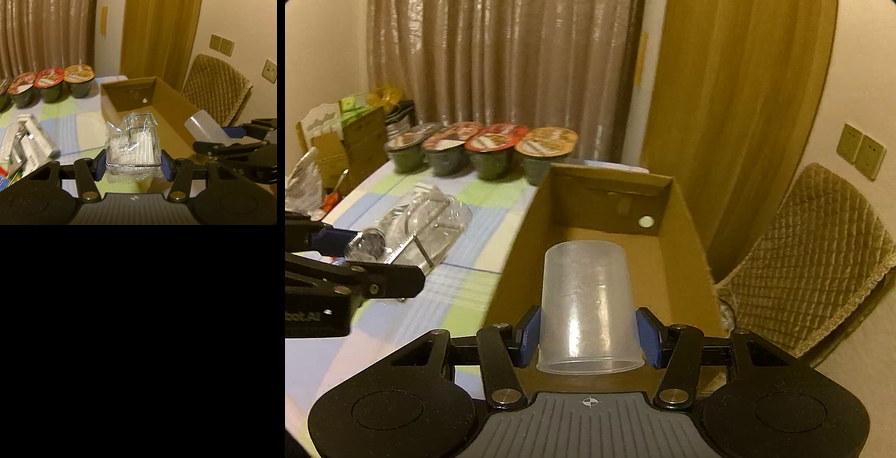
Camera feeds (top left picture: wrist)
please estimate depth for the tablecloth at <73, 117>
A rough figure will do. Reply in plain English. Approximately 20 inches.
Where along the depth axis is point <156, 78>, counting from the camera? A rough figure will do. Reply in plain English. 21 inches, roughly.
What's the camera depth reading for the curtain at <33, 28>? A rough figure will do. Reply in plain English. I'd estimate 39 inches.
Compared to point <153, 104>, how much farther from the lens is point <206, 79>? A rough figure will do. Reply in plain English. by 8 inches
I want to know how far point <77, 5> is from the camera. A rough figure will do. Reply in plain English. Around 42 inches.
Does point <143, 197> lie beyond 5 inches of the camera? Nope.
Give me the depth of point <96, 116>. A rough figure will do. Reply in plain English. About 21 inches from the camera.
